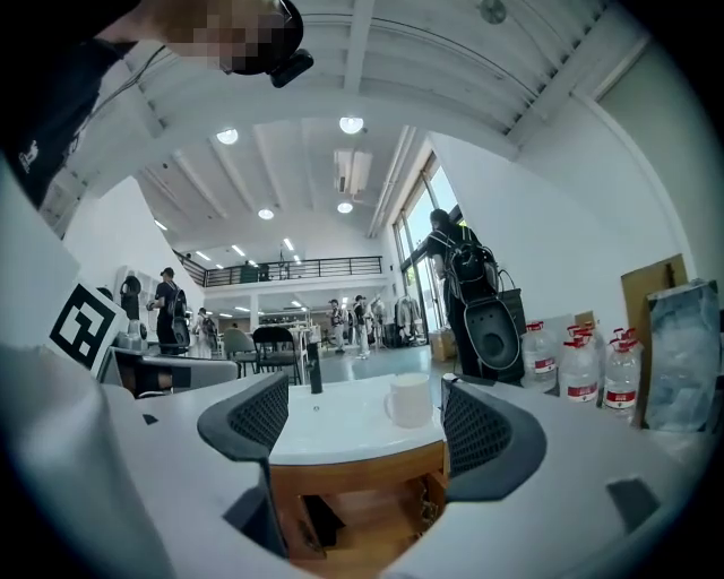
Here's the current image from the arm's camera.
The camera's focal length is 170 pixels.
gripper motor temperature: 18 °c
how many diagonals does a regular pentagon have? a regular pentagon has five diagonals.
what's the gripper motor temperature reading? 18 °c
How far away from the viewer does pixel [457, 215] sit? Roughly 9.4 ft.
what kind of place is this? it's a big, bright indoor workspace with white walls, a high ceiling and an upper level with a railing.
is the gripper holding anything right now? no, nothing
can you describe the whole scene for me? a gripper's two dark, textured jaws are open in front of a glossy white surface with a white mug on it. behind that is a large white hall with several people, some wearing backpacks, plus a few chairs and tall windows. big clear bottles with red caps sit on the right, and someone in dark clothes leans in at the top left.
